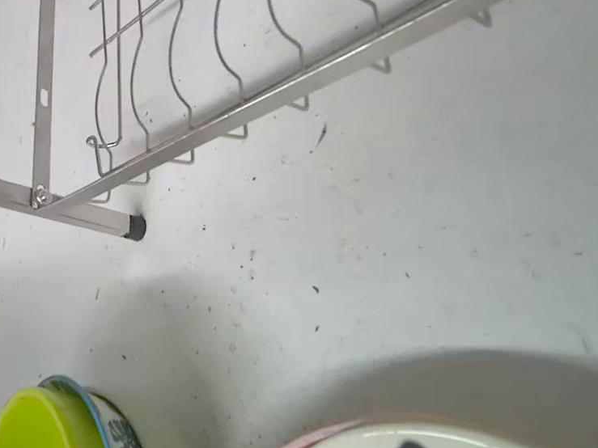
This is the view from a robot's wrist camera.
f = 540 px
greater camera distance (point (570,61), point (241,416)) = point (241,416)
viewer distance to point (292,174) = 30.2 centimeters
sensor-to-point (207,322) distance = 31.8 centimeters
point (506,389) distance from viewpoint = 23.9 centimeters
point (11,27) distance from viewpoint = 52.8 centimeters
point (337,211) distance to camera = 28.4 centimeters
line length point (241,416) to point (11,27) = 46.6 centimeters
